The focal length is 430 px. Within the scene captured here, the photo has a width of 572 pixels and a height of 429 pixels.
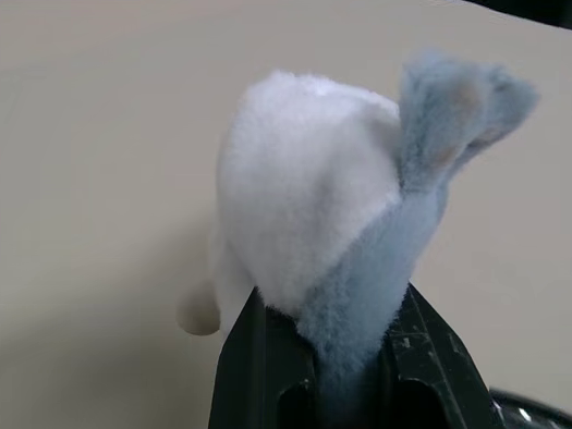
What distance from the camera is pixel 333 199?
0.206 feet

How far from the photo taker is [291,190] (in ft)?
0.226

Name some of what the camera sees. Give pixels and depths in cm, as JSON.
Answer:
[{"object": "fluffy white-and-grey plush toy", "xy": [333, 206], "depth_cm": 6.2}]

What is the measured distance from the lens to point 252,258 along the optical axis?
75mm

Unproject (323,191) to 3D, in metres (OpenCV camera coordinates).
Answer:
(0.006, -0.003, 0.065)

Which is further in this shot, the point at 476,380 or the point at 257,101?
the point at 257,101

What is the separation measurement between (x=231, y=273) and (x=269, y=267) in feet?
0.073

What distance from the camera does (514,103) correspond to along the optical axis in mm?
62

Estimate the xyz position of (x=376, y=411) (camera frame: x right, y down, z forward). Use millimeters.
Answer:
(13, 29, 64)

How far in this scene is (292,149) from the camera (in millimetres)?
73

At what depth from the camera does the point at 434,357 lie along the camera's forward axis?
0.198 feet

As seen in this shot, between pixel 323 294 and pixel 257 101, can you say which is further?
pixel 257 101

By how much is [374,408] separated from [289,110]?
0.054 meters

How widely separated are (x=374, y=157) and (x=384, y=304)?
21 mm

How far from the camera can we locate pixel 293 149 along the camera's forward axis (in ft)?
0.239

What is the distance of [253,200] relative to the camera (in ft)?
0.247

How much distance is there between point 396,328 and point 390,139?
28mm
